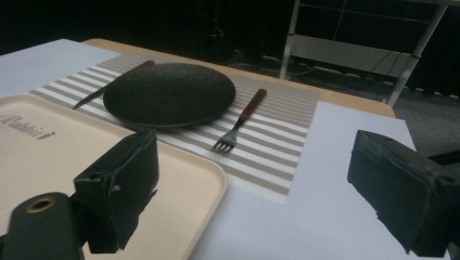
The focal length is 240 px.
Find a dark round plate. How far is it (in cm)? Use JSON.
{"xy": [168, 93], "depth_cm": 40.4}
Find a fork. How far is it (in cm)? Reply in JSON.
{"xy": [239, 119], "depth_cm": 36.2}
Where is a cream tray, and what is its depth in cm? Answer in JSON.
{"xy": [49, 146], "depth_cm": 29.4}
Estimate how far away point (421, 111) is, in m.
1.668
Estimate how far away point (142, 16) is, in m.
1.491
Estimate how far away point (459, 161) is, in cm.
108.5
